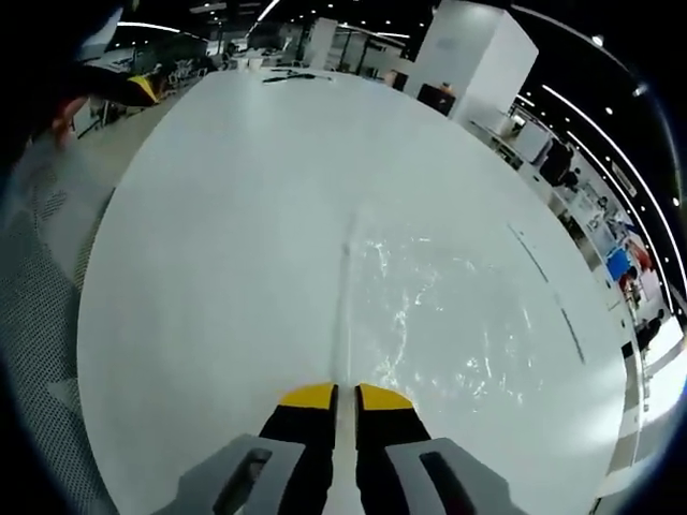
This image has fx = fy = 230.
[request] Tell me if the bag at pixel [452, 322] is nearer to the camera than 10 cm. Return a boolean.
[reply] false
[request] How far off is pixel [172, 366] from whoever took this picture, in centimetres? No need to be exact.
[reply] In camera coordinates, pixel [172, 366] has a depth of 10 cm.
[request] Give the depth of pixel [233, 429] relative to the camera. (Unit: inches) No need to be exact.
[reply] Measured from the camera, pixel [233, 429] is 4 in away.
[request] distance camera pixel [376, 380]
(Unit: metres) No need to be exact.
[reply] The distance between the lens and pixel [376, 380] is 0.13 m.
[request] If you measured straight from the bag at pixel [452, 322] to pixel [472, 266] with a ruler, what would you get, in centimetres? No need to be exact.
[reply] Measured point to point, the bag at pixel [452, 322] and pixel [472, 266] are 8 cm apart.
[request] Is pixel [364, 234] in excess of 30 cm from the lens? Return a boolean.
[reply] false
